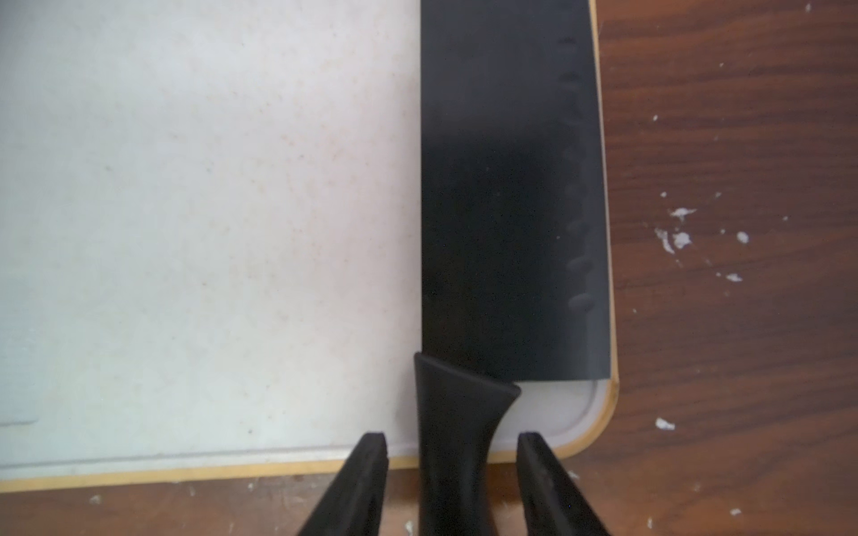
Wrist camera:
Looking at this frame, should the TCP go left to align with the knife seen at (506, 194)? (yes/no)
=> No.
how far do I still have to push forward to be even with the board seen at (208, 208)
(Unit: cm)
=> For the fingertips to be even with the board seen at (208, 208), the arm must advance 5.0 centimeters.
In the end effector's frame, where vertically is the board seen at (208, 208) compared with the gripper's line of pointing (cm)?
=> The end-effector-frame vertical offset from the gripper line to the board seen at (208, 208) comes out to 5.5 centimeters up.
How far forward is the knife seen at (506, 194), measured from the fingertips along where the gripper points (cm)?
=> For the fingertips to be even with the knife seen at (506, 194), the arm must advance 4.6 centimeters.
